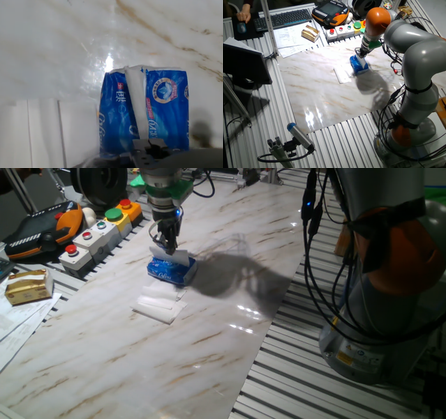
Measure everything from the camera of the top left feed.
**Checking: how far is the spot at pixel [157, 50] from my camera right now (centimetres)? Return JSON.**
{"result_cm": 33.6}

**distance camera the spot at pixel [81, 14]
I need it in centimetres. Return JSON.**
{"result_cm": 33.7}

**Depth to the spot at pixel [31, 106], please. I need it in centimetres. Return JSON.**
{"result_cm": 32.4}

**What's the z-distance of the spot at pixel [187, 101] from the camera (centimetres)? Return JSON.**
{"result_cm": 30.0}

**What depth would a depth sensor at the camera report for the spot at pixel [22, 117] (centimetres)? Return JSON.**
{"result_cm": 32.2}

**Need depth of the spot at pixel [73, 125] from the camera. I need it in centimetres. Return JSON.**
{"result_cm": 32.6}

